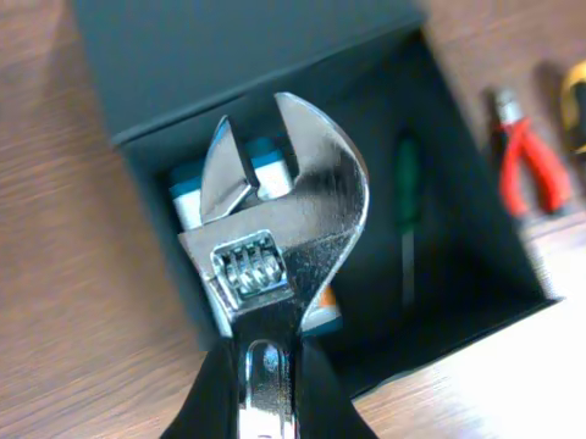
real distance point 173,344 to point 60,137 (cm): 18
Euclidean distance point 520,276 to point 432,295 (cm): 7
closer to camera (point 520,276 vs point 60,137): point 520,276
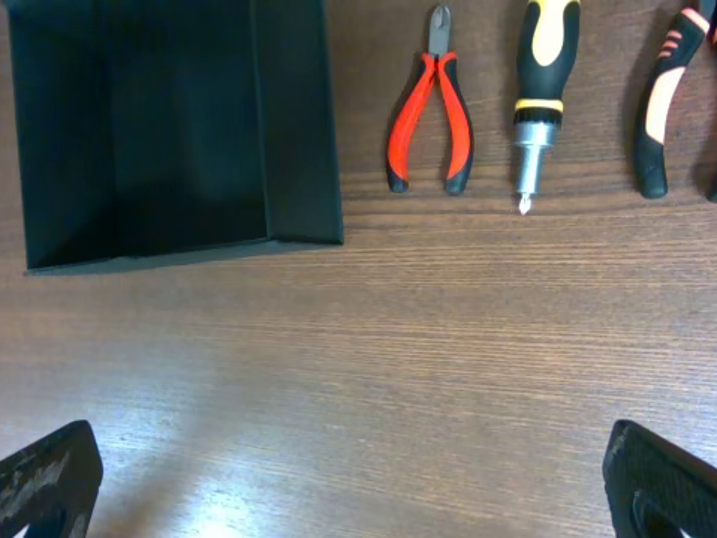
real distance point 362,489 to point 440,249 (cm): 16
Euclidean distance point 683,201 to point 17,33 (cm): 43
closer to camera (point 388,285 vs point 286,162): point 286,162
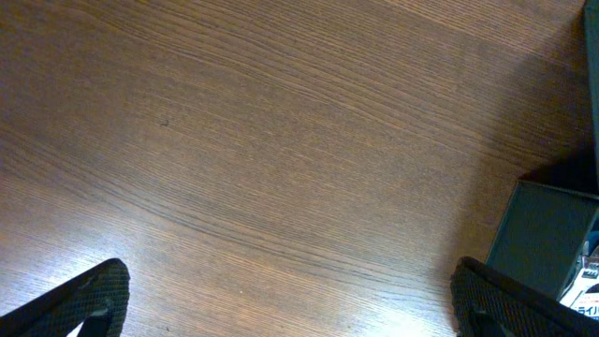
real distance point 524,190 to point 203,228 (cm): 32
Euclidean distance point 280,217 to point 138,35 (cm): 22
